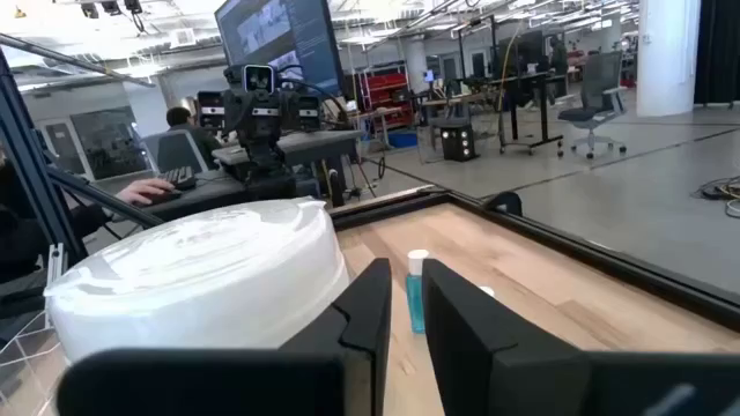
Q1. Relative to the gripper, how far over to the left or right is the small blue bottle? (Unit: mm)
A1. 38 mm to the right, roughly.

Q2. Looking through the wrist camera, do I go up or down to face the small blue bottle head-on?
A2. Down from the camera's view.

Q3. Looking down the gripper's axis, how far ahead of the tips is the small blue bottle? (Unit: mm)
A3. 249 mm in the pointing direction.

